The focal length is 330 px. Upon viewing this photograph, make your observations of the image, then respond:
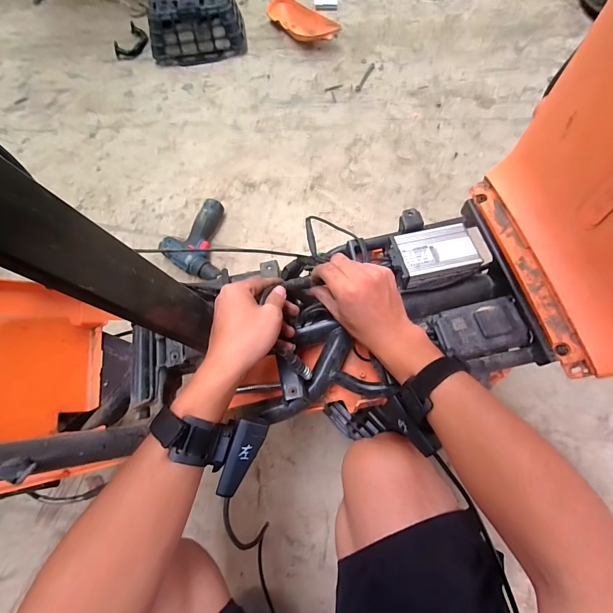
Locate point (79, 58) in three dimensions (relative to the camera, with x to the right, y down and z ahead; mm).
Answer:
(-812, -889, 1190)

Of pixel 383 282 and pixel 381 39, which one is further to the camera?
pixel 381 39

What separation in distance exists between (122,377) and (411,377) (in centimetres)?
37.0

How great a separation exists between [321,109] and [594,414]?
1044 millimetres

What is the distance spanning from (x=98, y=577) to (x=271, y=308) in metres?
0.235

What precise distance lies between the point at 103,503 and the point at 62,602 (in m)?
0.056

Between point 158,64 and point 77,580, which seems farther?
point 158,64

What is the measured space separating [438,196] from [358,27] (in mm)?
779

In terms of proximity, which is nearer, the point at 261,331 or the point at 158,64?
the point at 261,331

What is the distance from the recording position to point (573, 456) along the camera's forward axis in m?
0.631

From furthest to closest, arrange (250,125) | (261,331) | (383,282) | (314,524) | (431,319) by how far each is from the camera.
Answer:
(250,125), (314,524), (431,319), (383,282), (261,331)

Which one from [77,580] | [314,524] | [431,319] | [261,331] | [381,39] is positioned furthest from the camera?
[381,39]

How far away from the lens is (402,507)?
33.9cm

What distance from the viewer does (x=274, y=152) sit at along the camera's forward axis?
976 millimetres

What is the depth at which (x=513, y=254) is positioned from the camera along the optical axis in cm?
40.0

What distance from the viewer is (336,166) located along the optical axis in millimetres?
935

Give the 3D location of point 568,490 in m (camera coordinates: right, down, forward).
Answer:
(0.176, 0.123, 0.223)

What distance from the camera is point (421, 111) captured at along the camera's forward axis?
1001 mm

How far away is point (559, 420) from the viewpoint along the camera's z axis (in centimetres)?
66.1

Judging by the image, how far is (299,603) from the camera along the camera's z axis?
22.33 inches

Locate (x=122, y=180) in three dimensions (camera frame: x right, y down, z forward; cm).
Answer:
(-54.1, -37.1, 97.7)

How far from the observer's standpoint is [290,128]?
39.80 inches

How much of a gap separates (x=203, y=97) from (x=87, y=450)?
112.0cm
